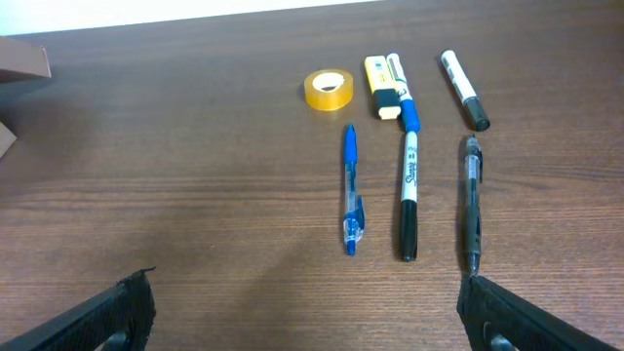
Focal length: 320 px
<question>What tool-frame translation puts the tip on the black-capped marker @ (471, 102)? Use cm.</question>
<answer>It's 16 centimetres to the right, 0 centimetres up and 25 centimetres forward.</answer>
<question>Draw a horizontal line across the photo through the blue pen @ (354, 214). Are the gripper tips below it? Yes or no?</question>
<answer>Yes.</answer>
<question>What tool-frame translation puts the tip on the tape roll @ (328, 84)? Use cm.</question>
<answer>It's 2 centimetres to the right, 2 centimetres up and 29 centimetres forward.</answer>
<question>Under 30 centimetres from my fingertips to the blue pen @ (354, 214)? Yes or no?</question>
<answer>yes</answer>
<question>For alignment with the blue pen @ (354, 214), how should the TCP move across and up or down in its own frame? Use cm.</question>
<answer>Aligning the claw with the blue pen @ (354, 214) in gripper coordinates takes 3 centimetres to the right and 6 centimetres down.</answer>
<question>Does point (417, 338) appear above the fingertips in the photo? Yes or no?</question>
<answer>No.</answer>
